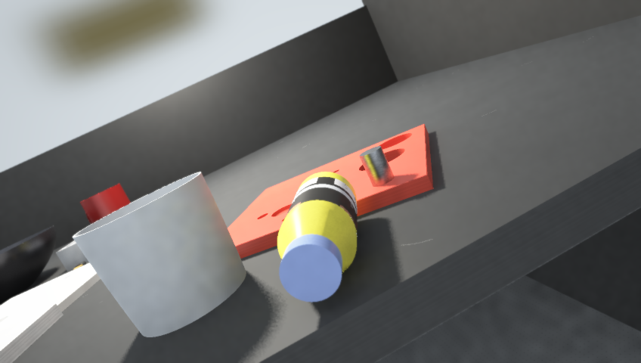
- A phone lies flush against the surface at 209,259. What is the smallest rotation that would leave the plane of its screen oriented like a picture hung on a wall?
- 4°
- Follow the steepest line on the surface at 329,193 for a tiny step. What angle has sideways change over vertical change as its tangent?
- 51°
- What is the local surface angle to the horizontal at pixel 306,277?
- 90°
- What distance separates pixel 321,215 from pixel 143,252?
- 0.12m
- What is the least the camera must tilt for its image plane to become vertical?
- 11°
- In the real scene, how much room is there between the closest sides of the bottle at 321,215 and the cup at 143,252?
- 0.05m
